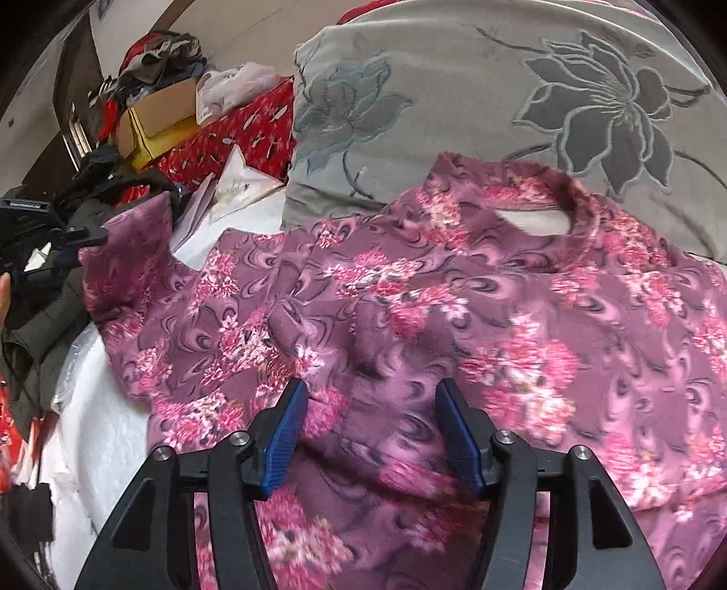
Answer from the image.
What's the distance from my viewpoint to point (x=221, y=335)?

179 mm.

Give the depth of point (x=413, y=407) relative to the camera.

118 mm.

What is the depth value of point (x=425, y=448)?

103 mm.

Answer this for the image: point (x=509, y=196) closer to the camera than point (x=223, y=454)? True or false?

False.

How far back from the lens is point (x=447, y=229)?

185 mm.

